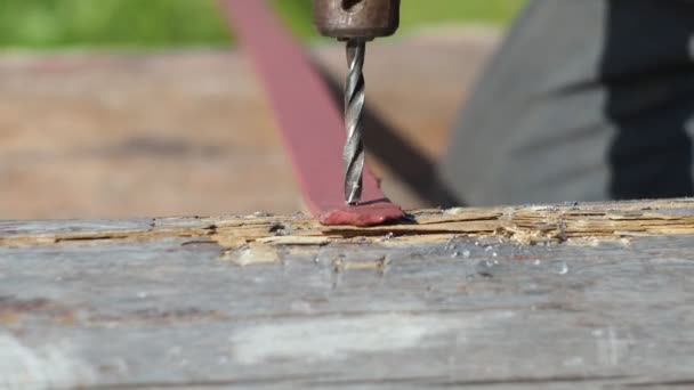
### From the camera, how far is the drill bit at (354, 121)?
53.0 cm

### Find the depth of pixel (331, 298).
47.6 cm

### What's the distance from my viewpoint to pixel (282, 324)?
46.9 cm

### Tell me how far into the scene pixel (669, 269) sits, measured from the camera.
49.4 cm

### How far off is pixel (201, 321) from whoever took this picture?
46.7 cm

### Estimate the real-world distance between the drill bit at (354, 121) and pixel (331, 298).
7.6 cm

